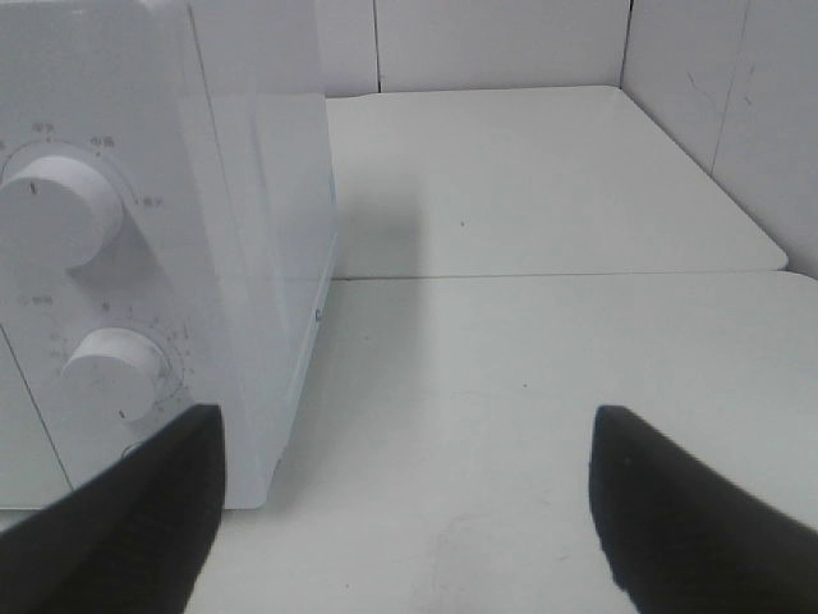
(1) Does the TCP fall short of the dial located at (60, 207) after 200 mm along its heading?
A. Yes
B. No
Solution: B. No
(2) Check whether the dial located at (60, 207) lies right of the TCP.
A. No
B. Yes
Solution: A. No
